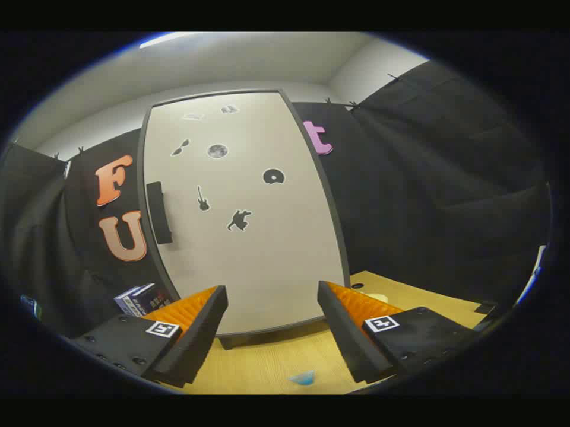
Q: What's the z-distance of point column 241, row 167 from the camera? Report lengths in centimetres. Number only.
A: 37.1
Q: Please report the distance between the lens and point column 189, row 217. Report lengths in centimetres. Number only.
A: 33.2
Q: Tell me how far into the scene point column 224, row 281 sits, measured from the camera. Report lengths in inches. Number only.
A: 13.1
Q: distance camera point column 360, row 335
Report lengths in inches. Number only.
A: 2.6
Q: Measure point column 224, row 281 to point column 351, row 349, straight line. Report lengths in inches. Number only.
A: 12.4
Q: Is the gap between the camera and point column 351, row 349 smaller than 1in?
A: no
